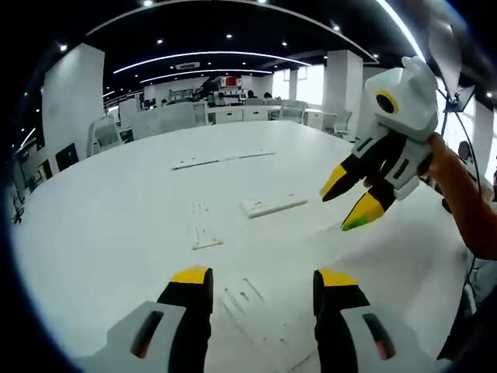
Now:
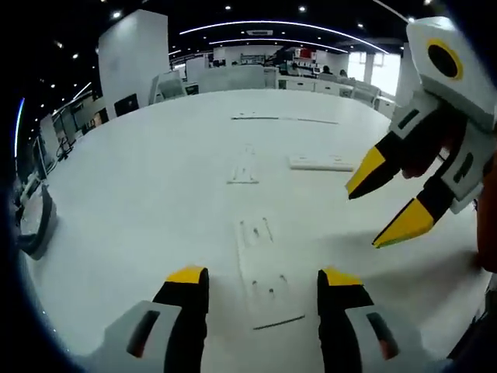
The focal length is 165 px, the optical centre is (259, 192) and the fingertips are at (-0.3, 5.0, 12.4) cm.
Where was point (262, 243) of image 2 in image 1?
[252, 302]
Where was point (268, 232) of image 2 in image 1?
[254, 290]
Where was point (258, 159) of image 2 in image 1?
[213, 215]
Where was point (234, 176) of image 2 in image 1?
[196, 241]
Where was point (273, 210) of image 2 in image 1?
[249, 268]
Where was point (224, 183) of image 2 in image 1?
[188, 249]
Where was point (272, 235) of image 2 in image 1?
[259, 292]
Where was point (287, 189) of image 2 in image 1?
[253, 242]
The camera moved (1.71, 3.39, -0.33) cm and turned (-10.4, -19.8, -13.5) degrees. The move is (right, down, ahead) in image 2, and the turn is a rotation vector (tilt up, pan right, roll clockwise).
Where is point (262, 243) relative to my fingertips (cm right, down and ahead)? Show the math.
Match in image 1: (252, 302)
Lens distortion: too large to triangulate
Estimated depth: about 15.0 cm
Right of the camera: about 0.2 cm
Down from the camera: about 4.8 cm
From the fingertips = (right, down, depth) - fingertips = (0.2, 4.8, 15.0) - (-0.3, 5.0, 12.4) = (0.5, -0.2, 2.6) cm
Between the fingers? no
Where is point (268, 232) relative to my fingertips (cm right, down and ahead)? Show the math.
Match in image 1: (254, 290)
Lens distortion: too large to triangulate
Estimated depth: about 15.9 cm
Right of the camera = (x - centre x) * depth / focal length = (268 - 259) * 15.9 / 165 = 0.9 cm
Down from the camera = (y - centre y) * depth / focal length = (232 - 192) * 15.9 / 165 = 3.9 cm
From the fingertips = (right, down, depth) - fingertips = (0.9, 3.9, 15.9) - (-0.3, 5.0, 12.4) = (1.2, -1.1, 3.5) cm
Between the fingers? no
